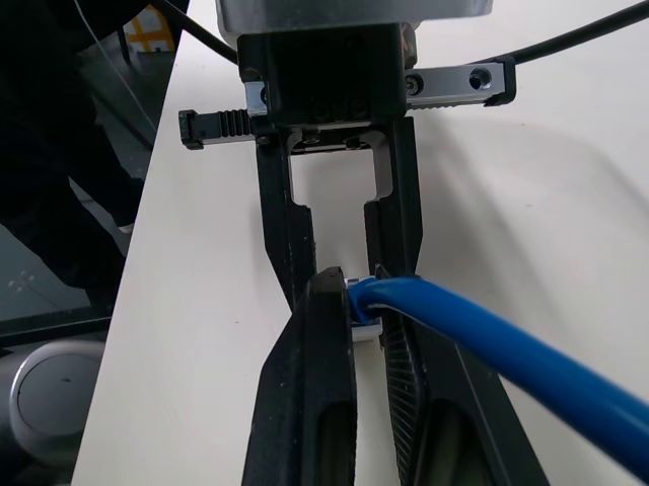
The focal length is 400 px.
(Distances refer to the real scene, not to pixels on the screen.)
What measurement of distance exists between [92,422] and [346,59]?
0.167 metres

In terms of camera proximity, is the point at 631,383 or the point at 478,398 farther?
the point at 631,383

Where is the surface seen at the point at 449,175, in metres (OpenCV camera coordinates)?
(0.069, -0.036, 0.212)

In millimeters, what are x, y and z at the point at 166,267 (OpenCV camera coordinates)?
(-77, 12, 201)

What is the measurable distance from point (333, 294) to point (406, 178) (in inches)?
2.27

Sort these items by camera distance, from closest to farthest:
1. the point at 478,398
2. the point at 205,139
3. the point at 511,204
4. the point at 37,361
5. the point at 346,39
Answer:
the point at 478,398, the point at 346,39, the point at 205,139, the point at 511,204, the point at 37,361

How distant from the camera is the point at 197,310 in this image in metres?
0.184

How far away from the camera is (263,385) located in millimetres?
66

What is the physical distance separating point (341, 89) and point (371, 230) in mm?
54

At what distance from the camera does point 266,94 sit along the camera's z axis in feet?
0.362

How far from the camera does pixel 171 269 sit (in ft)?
0.658

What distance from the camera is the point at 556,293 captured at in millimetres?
167

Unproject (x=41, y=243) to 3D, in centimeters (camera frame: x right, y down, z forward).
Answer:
(-52.5, -0.1, 74.6)

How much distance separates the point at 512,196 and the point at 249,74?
14.5 cm

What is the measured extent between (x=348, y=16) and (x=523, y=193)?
0.161 metres

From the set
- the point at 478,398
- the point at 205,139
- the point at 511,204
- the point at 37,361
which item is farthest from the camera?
the point at 37,361

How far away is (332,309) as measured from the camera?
7.5 centimetres

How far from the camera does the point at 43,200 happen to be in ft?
2.289

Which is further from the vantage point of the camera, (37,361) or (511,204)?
(37,361)

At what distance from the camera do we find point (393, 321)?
7.6 centimetres

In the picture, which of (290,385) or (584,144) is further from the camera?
(584,144)

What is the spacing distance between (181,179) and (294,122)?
0.151m

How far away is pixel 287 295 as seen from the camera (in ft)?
0.406
